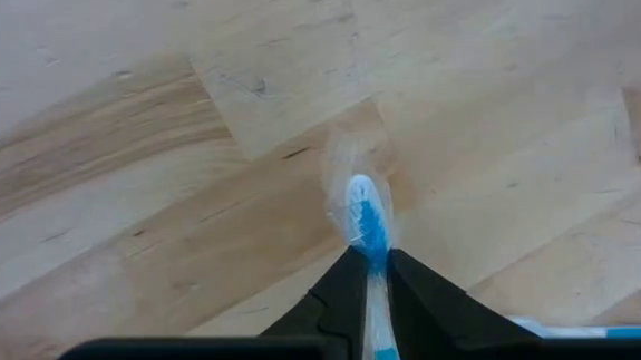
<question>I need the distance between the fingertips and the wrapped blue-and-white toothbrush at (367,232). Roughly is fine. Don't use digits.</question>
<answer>Twenty-five millimetres.</answer>
